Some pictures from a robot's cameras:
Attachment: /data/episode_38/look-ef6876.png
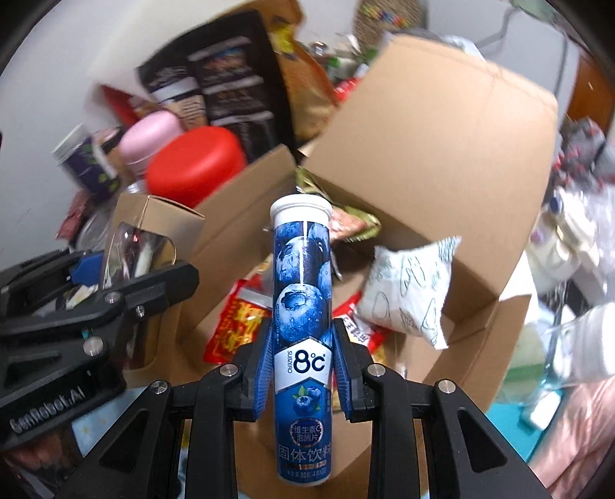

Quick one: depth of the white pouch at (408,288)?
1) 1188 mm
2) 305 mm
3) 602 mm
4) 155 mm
4) 155 mm

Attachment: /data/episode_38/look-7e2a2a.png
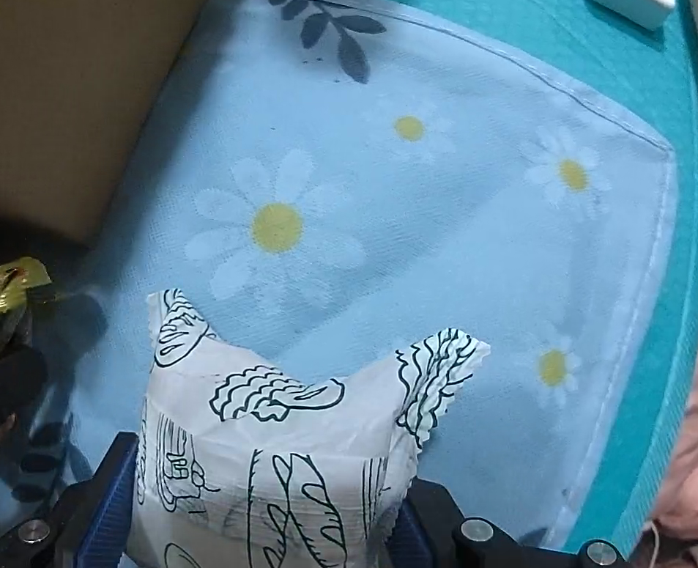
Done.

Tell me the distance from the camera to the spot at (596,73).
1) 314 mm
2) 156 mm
2) 156 mm

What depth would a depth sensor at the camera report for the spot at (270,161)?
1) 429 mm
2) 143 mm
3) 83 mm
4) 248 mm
2) 143 mm

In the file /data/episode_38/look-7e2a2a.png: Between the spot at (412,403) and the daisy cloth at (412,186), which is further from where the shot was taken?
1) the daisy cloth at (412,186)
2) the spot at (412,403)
1) the daisy cloth at (412,186)

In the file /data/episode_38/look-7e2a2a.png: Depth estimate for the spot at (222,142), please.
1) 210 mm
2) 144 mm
2) 144 mm

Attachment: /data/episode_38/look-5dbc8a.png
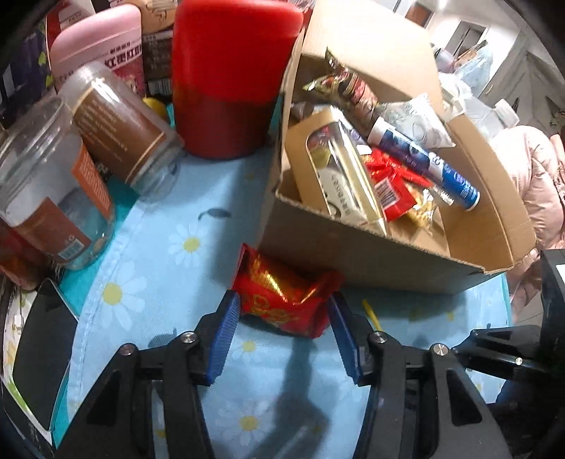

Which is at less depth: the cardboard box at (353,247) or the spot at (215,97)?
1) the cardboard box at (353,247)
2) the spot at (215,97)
1) the cardboard box at (353,247)

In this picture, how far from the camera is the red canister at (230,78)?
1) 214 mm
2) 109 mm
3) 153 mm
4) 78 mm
2) 109 mm

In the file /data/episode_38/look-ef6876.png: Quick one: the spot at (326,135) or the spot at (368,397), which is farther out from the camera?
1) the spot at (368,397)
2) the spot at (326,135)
2) the spot at (326,135)

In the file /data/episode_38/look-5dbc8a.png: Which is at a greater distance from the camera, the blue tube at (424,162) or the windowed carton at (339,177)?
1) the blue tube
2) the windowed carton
1) the blue tube

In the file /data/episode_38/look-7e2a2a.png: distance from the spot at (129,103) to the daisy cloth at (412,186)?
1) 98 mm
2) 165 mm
1) 98 mm

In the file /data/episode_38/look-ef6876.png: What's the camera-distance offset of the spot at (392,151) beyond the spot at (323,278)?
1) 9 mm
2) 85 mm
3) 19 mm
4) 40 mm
2) 85 mm

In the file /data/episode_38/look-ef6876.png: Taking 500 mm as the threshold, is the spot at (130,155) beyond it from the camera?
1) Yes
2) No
2) No

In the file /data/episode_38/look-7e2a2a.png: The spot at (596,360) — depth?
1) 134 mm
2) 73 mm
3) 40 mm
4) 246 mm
1) 134 mm

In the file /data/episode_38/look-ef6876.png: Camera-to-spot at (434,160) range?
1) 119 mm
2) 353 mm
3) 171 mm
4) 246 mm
3) 171 mm

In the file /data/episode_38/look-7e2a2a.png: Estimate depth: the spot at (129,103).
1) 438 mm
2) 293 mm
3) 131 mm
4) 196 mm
3) 131 mm

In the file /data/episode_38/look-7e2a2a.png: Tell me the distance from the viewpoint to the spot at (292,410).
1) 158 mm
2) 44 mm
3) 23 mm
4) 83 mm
4) 83 mm

